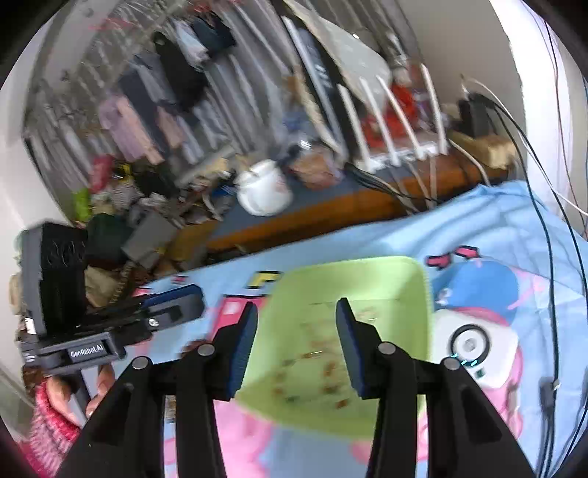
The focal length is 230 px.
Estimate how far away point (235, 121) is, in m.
1.447
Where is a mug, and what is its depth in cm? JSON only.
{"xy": [264, 193], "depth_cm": 41.1}
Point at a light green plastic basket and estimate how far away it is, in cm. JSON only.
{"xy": [297, 384], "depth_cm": 20.6}
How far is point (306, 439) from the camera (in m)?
0.156
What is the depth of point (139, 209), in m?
1.709
